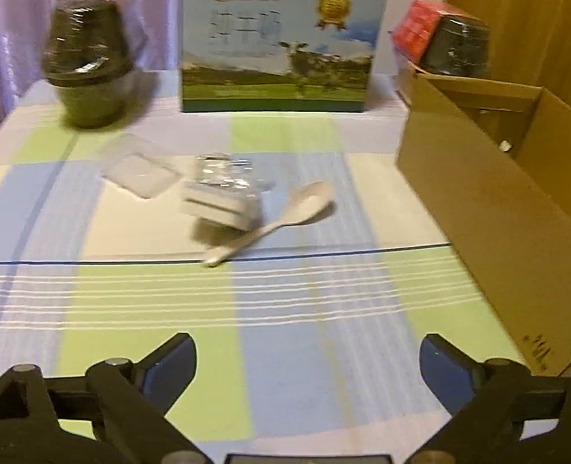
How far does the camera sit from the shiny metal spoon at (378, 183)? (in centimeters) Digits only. Shiny metal spoon not found
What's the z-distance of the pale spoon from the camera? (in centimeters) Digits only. 42.7
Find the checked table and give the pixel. (32, 228)
